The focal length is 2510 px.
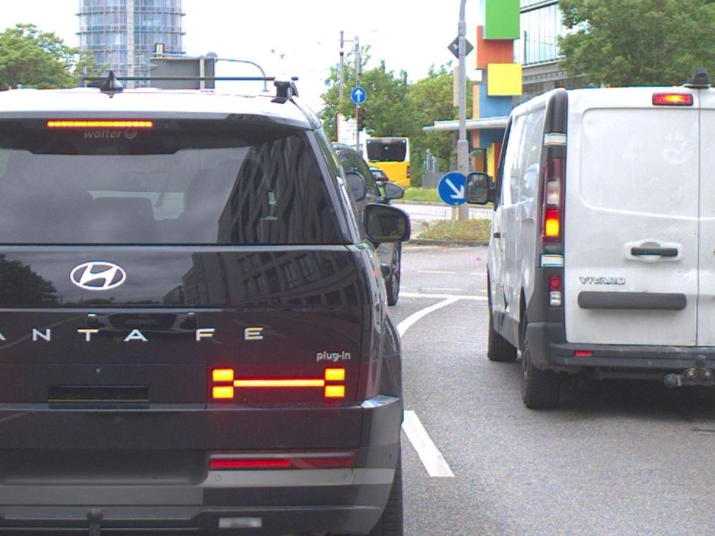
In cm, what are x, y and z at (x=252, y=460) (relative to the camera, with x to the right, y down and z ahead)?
(-31, 56, 733)

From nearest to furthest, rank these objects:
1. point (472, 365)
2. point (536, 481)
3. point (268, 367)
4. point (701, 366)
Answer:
1. point (268, 367)
2. point (536, 481)
3. point (701, 366)
4. point (472, 365)

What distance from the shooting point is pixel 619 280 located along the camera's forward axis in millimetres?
14372

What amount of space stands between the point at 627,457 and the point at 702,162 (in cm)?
213

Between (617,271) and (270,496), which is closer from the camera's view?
(270,496)

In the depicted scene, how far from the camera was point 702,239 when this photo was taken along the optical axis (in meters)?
14.3

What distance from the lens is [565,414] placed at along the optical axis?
15112mm

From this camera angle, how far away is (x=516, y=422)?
48.2 ft

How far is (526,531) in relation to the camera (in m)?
10.2

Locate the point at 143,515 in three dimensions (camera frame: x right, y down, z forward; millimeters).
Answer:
(-627, 719, 7359)

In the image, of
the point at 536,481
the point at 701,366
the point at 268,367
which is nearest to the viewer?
the point at 268,367

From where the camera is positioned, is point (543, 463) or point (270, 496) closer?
point (270, 496)

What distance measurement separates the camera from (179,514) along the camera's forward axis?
24.1ft

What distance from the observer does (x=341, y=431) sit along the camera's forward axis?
292 inches

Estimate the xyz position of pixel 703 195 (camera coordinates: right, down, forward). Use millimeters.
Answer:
(1964, -408, 14344)

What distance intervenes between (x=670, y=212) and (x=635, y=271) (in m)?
0.39

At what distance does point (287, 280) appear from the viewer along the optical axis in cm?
738

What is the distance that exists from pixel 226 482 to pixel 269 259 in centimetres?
66

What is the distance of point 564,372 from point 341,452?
7078 mm

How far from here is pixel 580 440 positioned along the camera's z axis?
1406cm

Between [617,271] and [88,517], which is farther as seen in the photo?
[617,271]

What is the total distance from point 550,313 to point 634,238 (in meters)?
0.73

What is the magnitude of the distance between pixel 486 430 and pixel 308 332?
264 inches
